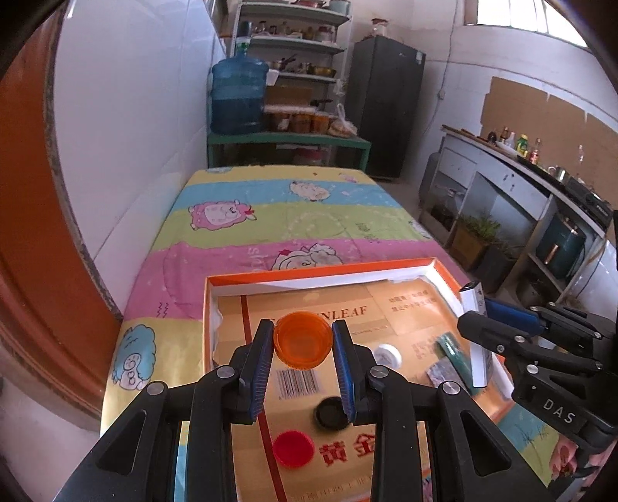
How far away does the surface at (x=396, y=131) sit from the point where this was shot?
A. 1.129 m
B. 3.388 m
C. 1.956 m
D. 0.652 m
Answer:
C
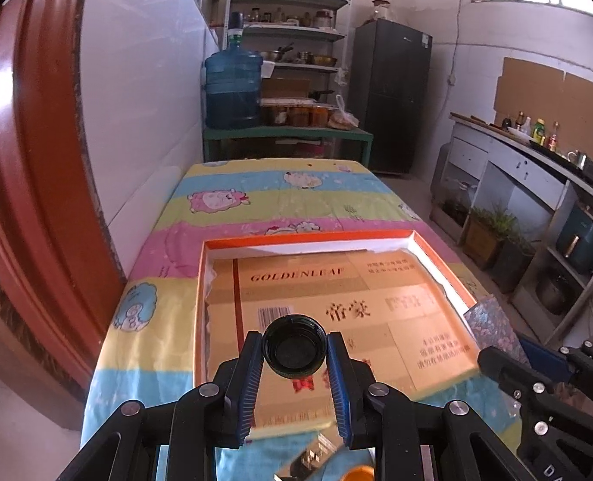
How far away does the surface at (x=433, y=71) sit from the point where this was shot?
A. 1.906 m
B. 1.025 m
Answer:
A
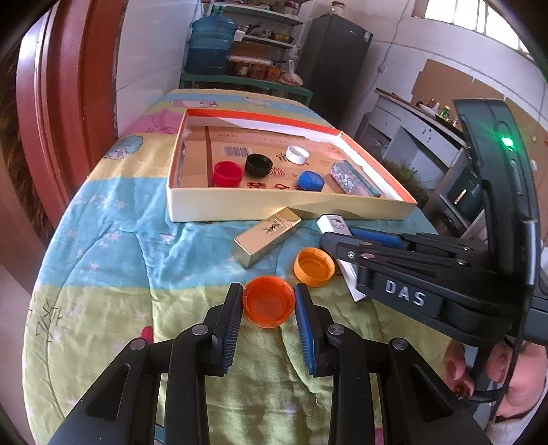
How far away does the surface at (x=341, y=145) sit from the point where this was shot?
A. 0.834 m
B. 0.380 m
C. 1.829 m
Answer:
B
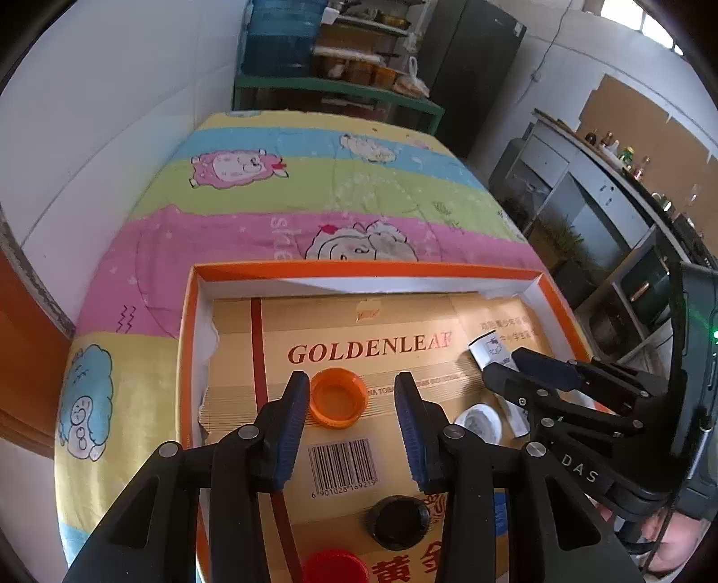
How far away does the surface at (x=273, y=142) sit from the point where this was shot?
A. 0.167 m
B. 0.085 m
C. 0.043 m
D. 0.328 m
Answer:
D
